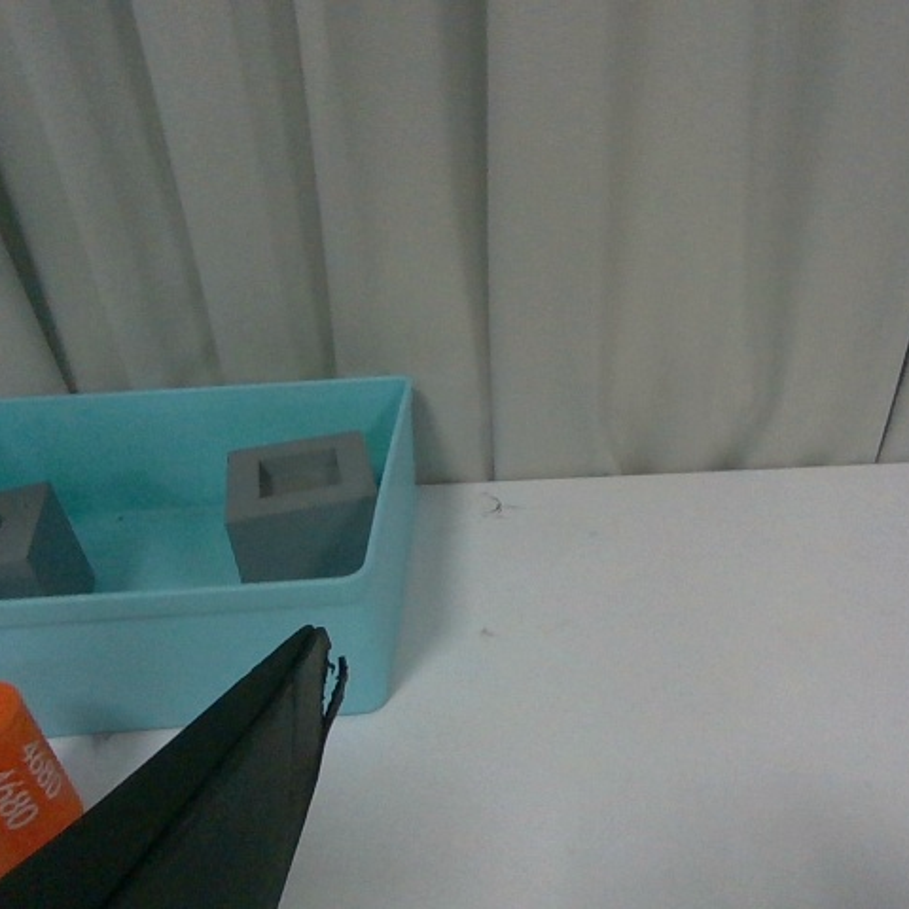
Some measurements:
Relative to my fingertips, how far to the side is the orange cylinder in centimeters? 23.7 cm left
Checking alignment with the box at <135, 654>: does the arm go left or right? Left
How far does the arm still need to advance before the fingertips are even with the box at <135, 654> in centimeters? 19.8 cm
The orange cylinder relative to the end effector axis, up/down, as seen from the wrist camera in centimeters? 21.0 cm down
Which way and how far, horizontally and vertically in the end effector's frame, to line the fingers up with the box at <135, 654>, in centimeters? 21.1 cm left and 19.8 cm down
